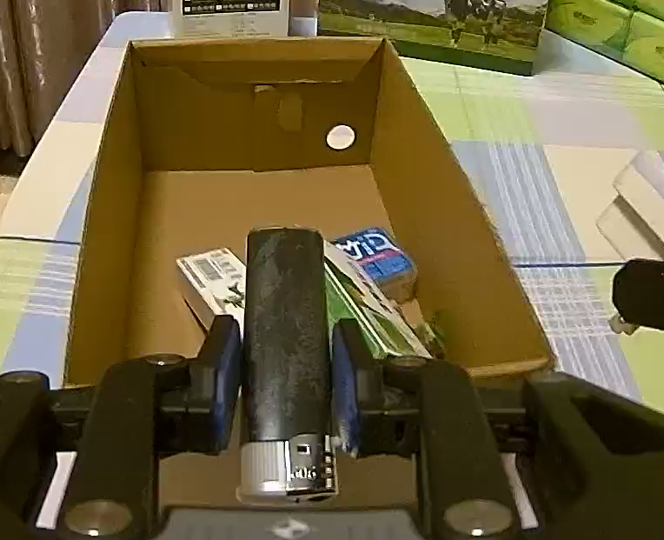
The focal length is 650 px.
1. What is the distance between the camera and the surface at [603, 490]?
a) 2 cm
b) 7 cm
c) 4 cm
d) 3 cm
b
2. What is the distance between the camera and the surface at [627, 516]?
a) 9 cm
b) 6 cm
b
3. What is the distance between the camera and the surface at [386, 517]?
a) 2 cm
b) 3 cm
c) 7 cm
d) 1 cm
c
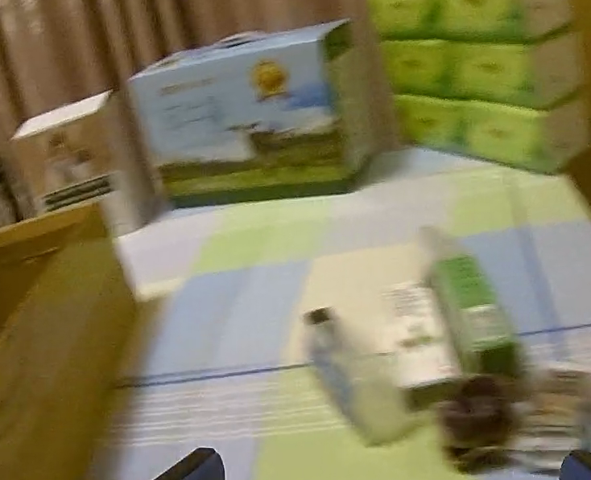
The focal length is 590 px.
4. What is the distance between the camera and the surface at [502, 177]?
a) 17 cm
b) 70 cm
c) 28 cm
d) 44 cm
b
5. What is the distance between the camera and the surface at [427, 136]?
a) 83 cm
b) 40 cm
a
6. What is the distance between the camera and the surface at [332, 30]?
a) 151 cm
b) 71 cm
c) 49 cm
d) 104 cm
b
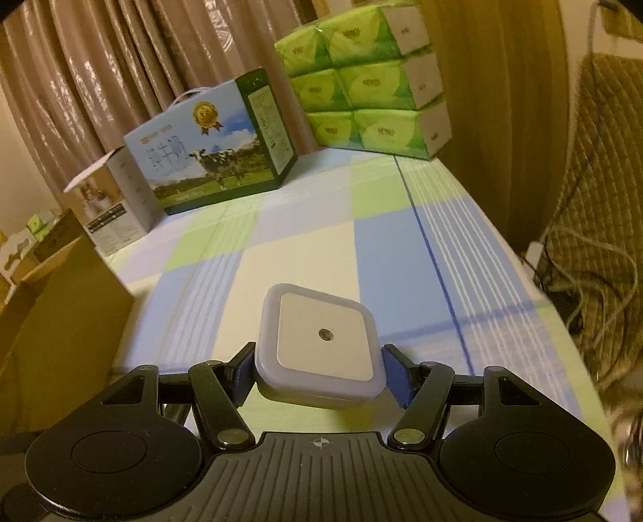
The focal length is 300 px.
7. What is the distance between the camera and the surface at [376, 102]?
a) 40 cm
b) 63 cm
a
8. What is the distance between the camera and the surface at [309, 84]?
a) 116 cm
b) 47 cm
c) 73 cm
b
9. What is the distance between the camera and the surface at [242, 231]?
a) 42 cm
b) 30 cm
c) 21 cm
a
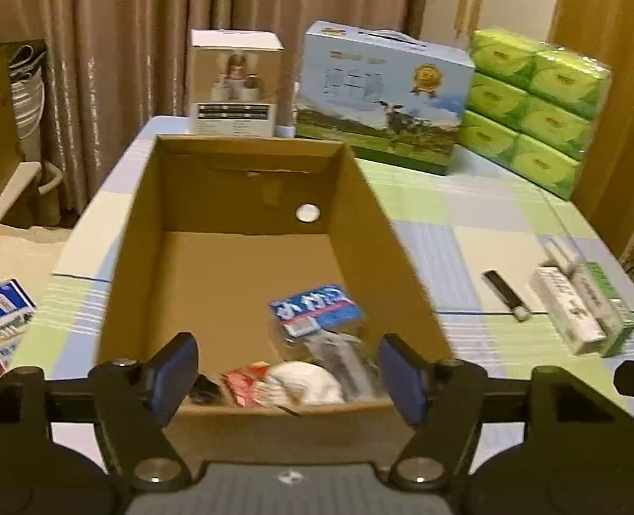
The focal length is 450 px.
10. What is the distance between the camera and the surface at [11, 290]?
a) 63 cm
b) 95 cm
c) 42 cm
a
11. What is the distance between the camera and the surface at [633, 247]?
a) 99 cm
b) 160 cm
a
12. What is the distance between the camera and the surface at [123, 81]?
a) 31 cm
b) 150 cm
c) 52 cm
d) 88 cm
b
